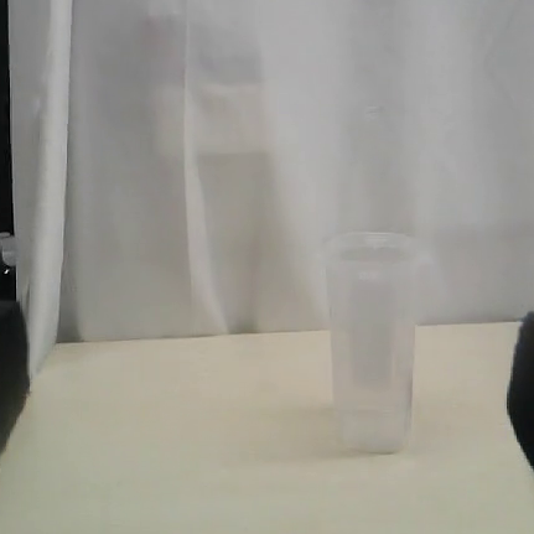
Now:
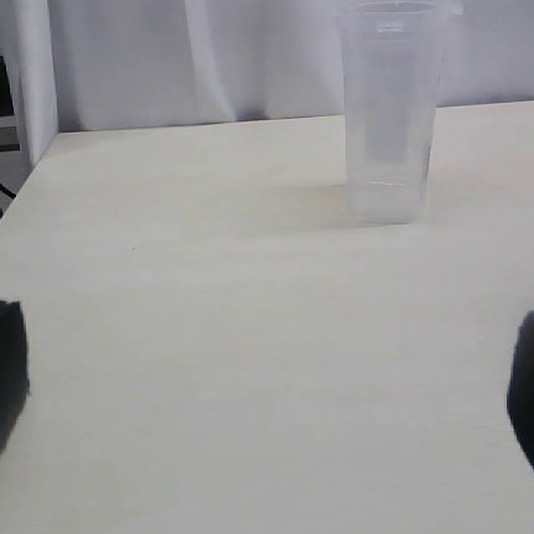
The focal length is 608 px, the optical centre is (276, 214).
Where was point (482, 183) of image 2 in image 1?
[465, 410]
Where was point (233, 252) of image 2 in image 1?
[221, 483]
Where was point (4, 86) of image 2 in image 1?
[11, 295]
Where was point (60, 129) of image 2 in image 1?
[58, 340]
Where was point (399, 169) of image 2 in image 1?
[383, 398]
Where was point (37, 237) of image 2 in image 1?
[25, 461]
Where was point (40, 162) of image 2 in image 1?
[37, 377]
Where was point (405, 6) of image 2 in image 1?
[383, 249]
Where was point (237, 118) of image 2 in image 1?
[229, 330]
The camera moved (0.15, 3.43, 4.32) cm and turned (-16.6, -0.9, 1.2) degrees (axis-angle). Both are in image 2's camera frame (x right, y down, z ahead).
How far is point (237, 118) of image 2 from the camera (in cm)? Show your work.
In image 1: (229, 330)
Lens distortion: small
Corrected for the turn = (229, 330) rotated by (16.6, 0.9, -1.2) degrees = (240, 153)
Parallax in y = 153 - 118 = 35 px
Pixels from centre = 153 - 214 = -61 px
Depth = (focal length · move down - pixels from centre · move ahead) / parallax = (608 · 3.43 - (-61) · 4.32) / 35 = (2085.44 - (-263.52)) / 35 = 2348.96 / 35 = 67.1 cm
